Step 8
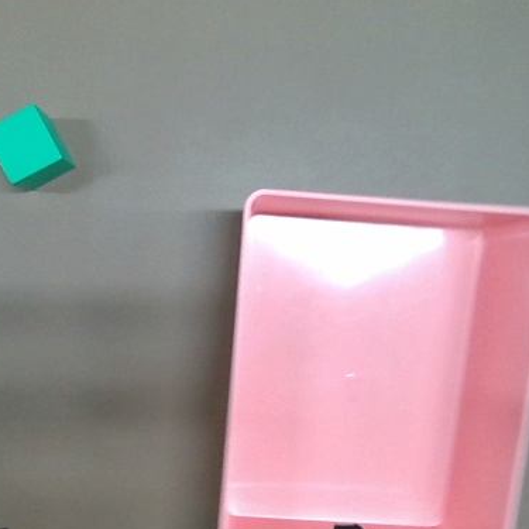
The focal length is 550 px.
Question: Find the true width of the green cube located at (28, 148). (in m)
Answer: 0.055 m

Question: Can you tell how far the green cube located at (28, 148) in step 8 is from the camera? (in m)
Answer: 0.448 m

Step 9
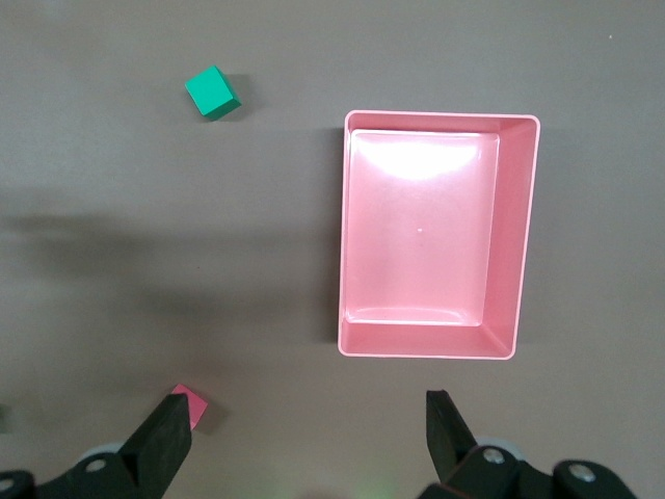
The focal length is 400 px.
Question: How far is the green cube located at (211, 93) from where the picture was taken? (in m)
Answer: 0.538 m

